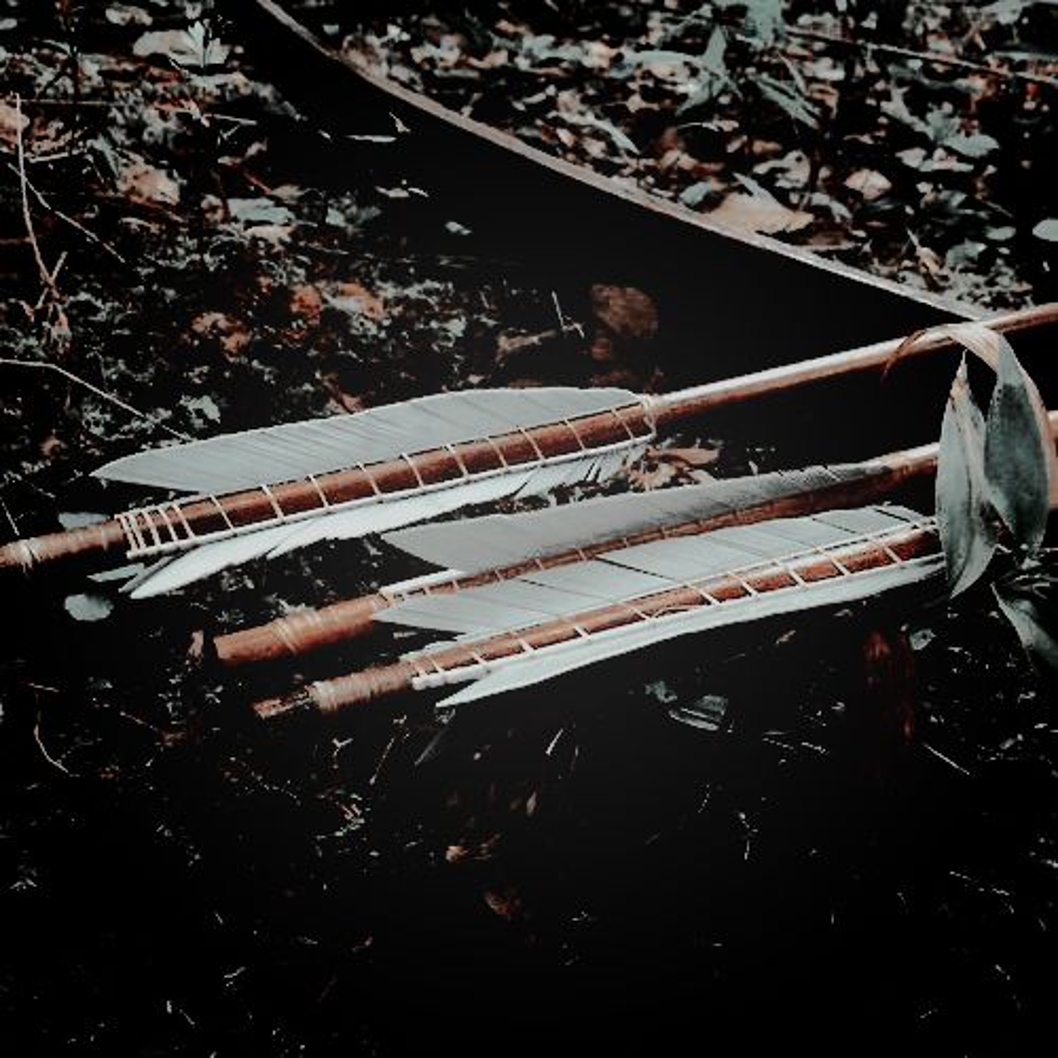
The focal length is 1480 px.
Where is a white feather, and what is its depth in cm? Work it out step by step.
Position in the image: (635, 572)
Edges: (377, 618), (915, 513)
Span in pixels = √((915 - 377)² + (618 - 513)²) = 548 px
True span ≈ 13.0 cm
Depth = focal length × true span / span in pixels = 1480 × 13.0 / 548 = 35.1 cm
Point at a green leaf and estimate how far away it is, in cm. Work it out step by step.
Position in the image: (963, 489)
Edges: (963, 356), (965, 589)
Span in pixels = √((965 - 963)² + (589 - 356)²) = 233 px
True span ≈ 5.4 cm
Depth = focal length × true span / span in pixels = 1480 × 5.4 / 233 = 34.3 cm
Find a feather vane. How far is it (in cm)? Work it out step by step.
Position in the image: (354, 439)
Edges: (100, 477), (629, 392)
Span in pixels = √((629 - 100)² + (477 - 392)²) = 536 px
True span ≈ 13.5 cm
Depth = focal length × true span / span in pixels = 1480 × 13.5 / 536 = 37.3 cm
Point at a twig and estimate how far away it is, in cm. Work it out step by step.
Position in the image: (26, 206)
Edges: (15, 96), (56, 299)
Span in pixels = √((56 - 15)² + (299 - 96)²) = 207 px
True span ≈ 6.5 cm
Depth = focal length × true span / span in pixels = 1480 × 6.5 / 207 = 46.5 cm
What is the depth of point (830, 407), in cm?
42.1
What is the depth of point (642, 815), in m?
0.36
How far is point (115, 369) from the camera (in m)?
0.43
